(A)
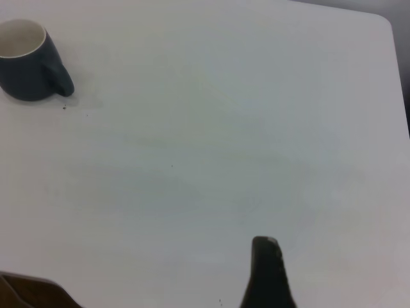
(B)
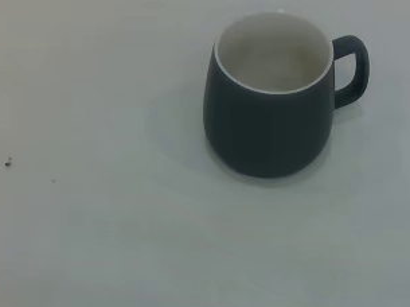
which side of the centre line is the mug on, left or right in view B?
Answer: Right
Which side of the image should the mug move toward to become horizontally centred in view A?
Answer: Right
